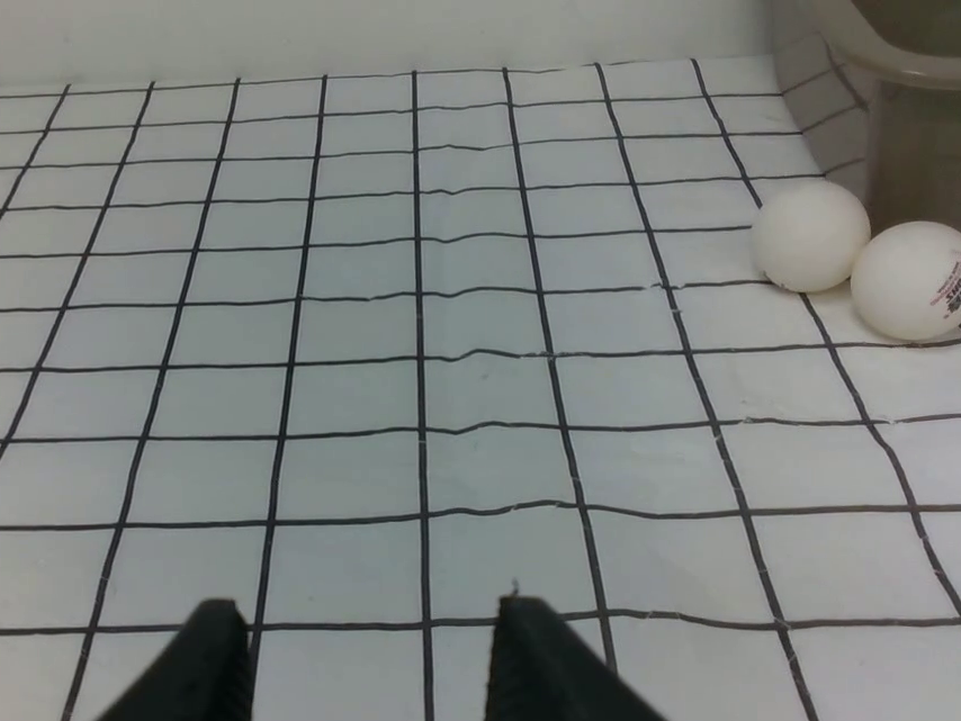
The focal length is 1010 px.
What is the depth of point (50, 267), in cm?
43.9
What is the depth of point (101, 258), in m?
0.441
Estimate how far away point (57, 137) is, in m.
0.529
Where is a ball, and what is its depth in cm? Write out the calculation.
Position in the image: (810, 226)
Endpoints: (780, 286), (836, 185)
Size in pixels = √((836 - 780)² + (286 - 185)²) = 115 px
Physical size ≈ 4.1 cm
Depth = focal length · physical size / size in pixels = 1010 · 4.1 / 115 = 36.0 cm
